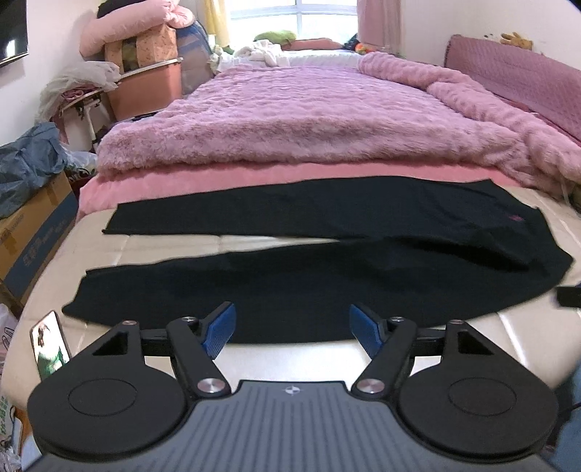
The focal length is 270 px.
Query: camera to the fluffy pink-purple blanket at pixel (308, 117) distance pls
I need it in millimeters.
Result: Roughly 560 millimeters.
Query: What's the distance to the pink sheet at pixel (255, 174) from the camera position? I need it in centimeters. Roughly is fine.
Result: 57 centimeters.
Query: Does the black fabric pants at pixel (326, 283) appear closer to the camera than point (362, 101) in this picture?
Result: Yes.
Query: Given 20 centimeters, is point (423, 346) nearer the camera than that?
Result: Yes.
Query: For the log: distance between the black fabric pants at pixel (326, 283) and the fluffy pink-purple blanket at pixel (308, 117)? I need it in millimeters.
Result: Around 403 millimeters.
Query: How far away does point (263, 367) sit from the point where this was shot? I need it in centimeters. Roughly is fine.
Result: Around 27 centimeters.
